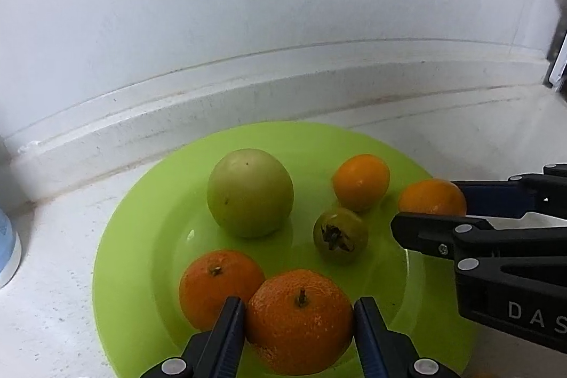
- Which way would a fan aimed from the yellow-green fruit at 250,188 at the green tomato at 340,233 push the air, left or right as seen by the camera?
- right
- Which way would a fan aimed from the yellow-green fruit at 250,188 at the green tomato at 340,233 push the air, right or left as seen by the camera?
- right
